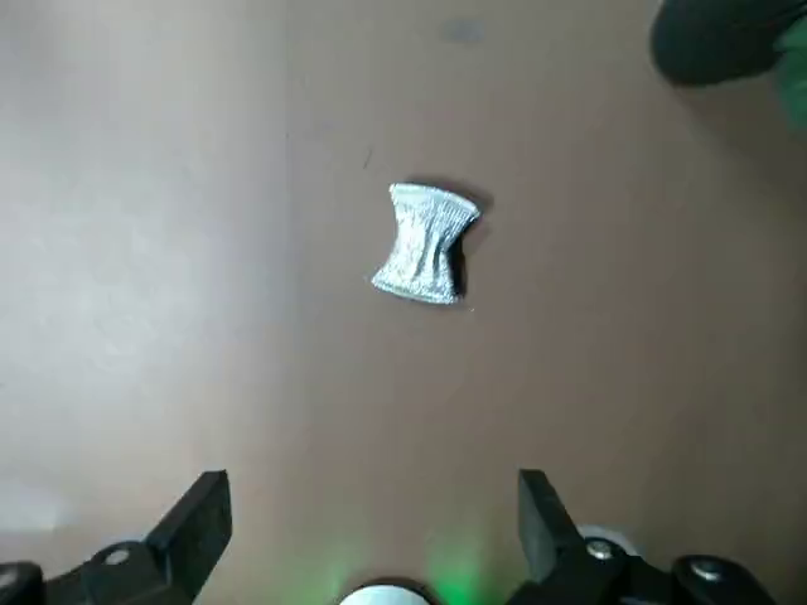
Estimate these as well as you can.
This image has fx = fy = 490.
In gripper coordinates, the offset from the fingertips to the cloth seen at (x=426, y=243) is 3.0 centimeters right, 7.6 centimeters up and 36.7 centimeters forward.
